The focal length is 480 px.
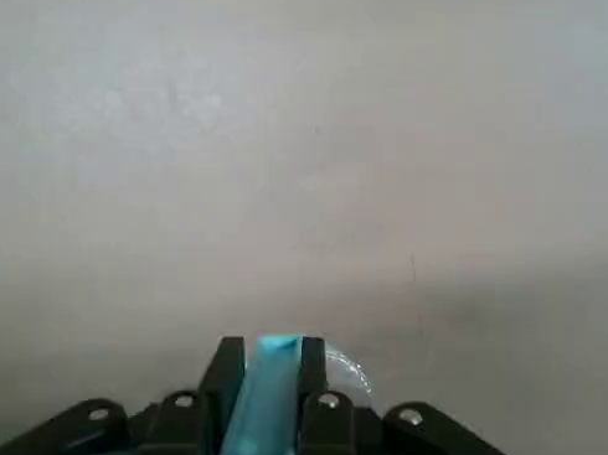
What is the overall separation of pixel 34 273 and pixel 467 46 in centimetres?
35.6

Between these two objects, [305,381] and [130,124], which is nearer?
[305,381]

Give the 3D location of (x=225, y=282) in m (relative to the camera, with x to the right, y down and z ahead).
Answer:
(-0.058, 0.040, 0.354)

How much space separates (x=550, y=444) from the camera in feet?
1.187

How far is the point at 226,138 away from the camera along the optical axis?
0.343m

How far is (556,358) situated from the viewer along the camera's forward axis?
0.355 m

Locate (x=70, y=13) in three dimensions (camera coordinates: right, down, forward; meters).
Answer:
(-0.168, -0.154, 0.336)

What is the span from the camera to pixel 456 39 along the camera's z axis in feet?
1.088

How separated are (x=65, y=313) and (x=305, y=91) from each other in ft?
0.796

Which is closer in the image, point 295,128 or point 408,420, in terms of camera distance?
point 408,420

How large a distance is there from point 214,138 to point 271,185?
5.3cm

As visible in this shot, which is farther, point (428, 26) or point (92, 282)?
point (92, 282)

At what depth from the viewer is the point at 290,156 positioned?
343 millimetres

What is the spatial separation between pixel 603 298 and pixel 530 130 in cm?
13.2

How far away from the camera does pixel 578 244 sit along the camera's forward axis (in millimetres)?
345

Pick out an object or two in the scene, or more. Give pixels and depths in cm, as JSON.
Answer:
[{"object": "cap", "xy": [269, 413], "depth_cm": 13.7}]

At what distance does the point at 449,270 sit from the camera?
1.147ft

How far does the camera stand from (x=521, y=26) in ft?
1.082
